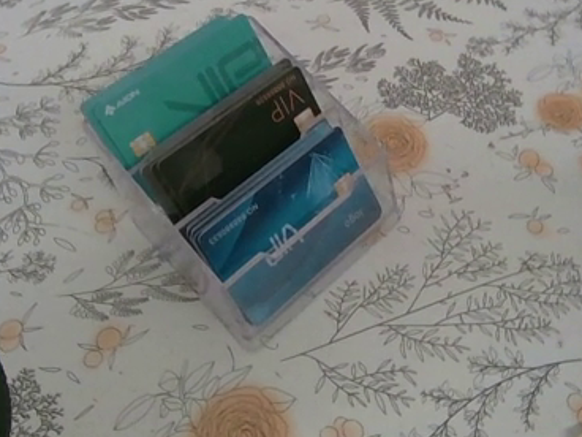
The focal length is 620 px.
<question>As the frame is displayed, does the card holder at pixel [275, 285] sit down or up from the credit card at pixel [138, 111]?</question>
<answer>down</answer>
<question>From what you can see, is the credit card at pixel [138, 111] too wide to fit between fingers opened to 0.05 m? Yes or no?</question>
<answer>no</answer>
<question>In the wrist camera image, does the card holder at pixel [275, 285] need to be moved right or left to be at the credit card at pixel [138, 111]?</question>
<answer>left</answer>
